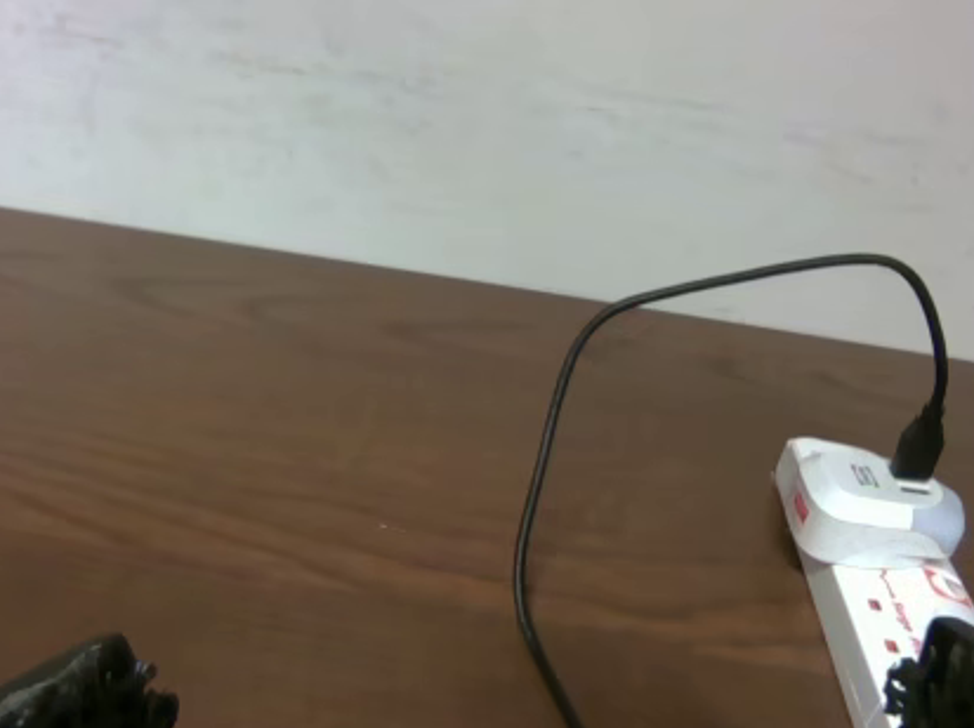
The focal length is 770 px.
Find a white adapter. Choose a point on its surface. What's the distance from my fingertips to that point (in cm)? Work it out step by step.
Where the fingertips would meet: pixel (510, 700), depth ~ 9.5 cm
White adapter: pixel (878, 526), depth ~ 32.9 cm
Ahead = object depth - fingertip depth = 32.9 - 9.5 = 23.4 cm
Right of the fingertips ~ 15.8 cm
Down from the fingertips ~ 1.1 cm
Straight-line distance = sqrt(ahead**2 + right**2 + down**2) = sqrt(23.4**2 + 15.8**2 + 1.1**2) = 28.3 cm
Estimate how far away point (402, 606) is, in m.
0.315
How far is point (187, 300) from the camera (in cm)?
52.8
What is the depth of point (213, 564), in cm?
32.4
